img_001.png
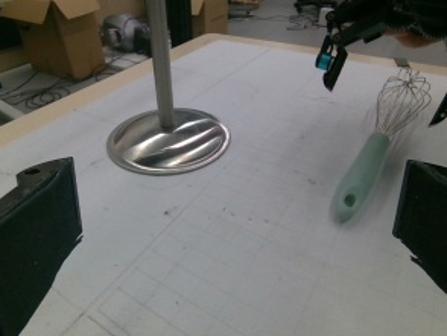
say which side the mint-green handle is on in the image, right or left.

Right

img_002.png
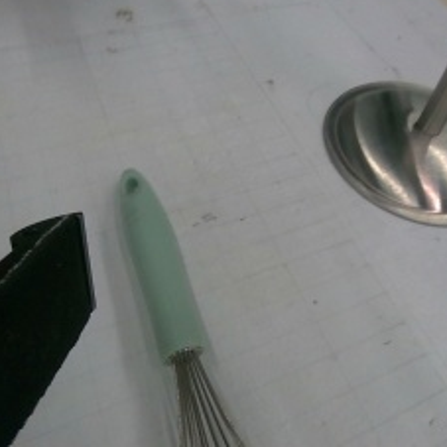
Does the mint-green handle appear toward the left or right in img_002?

Left

